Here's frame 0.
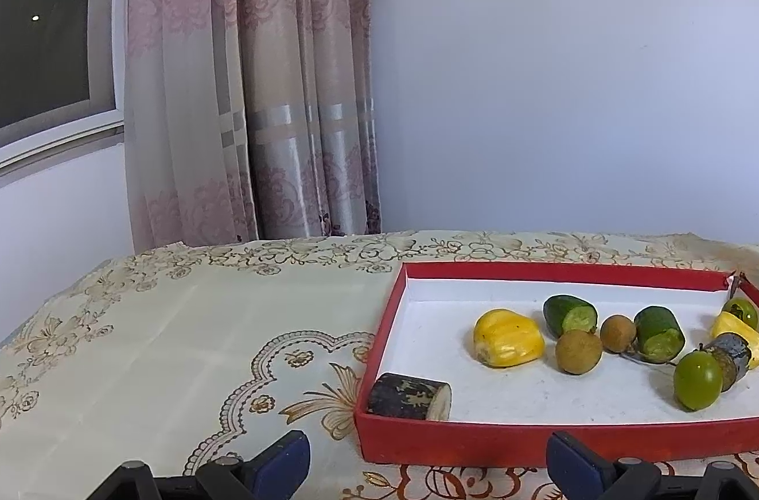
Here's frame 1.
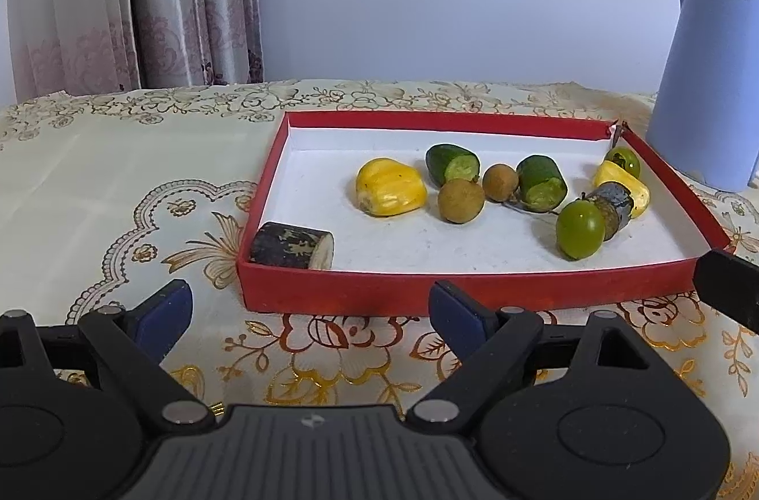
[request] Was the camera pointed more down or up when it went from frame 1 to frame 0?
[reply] up
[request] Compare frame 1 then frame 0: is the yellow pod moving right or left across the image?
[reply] right
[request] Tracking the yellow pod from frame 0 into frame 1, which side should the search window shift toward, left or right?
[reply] left
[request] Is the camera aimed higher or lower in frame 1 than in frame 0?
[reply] lower
